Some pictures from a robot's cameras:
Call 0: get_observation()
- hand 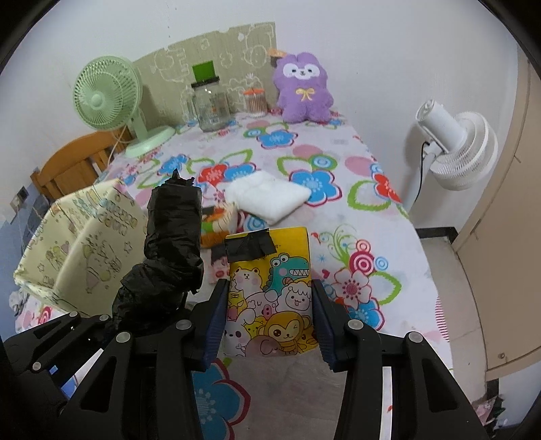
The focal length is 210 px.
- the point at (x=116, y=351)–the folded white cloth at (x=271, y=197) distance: 21 cm
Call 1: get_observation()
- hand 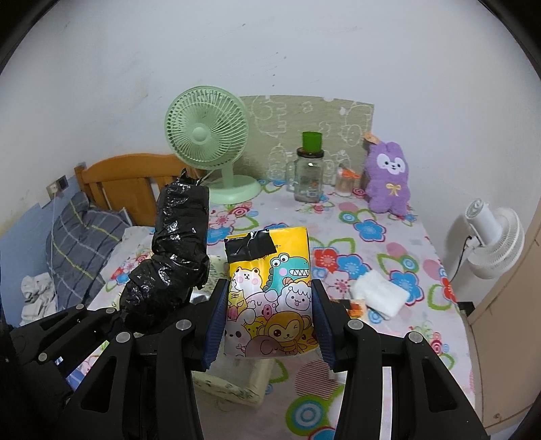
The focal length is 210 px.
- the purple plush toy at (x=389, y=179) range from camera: 48 cm
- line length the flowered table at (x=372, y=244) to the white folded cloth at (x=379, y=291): 15 cm
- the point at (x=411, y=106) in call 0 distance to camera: 48 cm
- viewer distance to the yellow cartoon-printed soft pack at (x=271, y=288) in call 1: 11 cm
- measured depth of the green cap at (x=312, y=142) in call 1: 47 cm
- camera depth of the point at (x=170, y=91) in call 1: 55 cm
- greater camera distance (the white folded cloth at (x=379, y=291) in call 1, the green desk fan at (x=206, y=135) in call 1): the green desk fan
